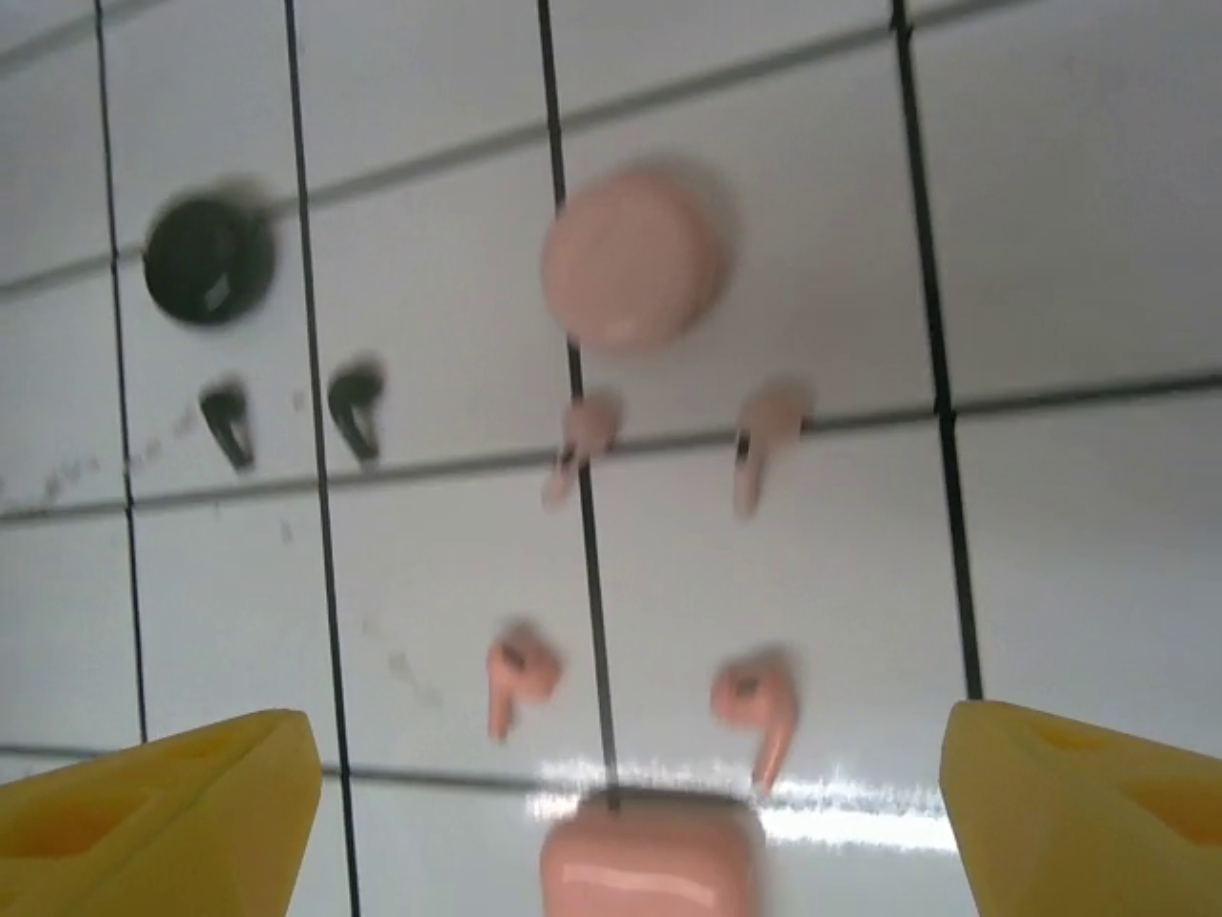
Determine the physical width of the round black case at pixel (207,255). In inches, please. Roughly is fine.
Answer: I'd put it at 2 in.
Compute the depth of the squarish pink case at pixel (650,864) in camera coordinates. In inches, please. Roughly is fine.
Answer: 8 in from the camera.
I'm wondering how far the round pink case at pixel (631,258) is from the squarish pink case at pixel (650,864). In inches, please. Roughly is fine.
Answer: approx 6 in
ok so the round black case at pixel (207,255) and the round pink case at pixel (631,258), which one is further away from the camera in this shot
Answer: Probably the round black case.
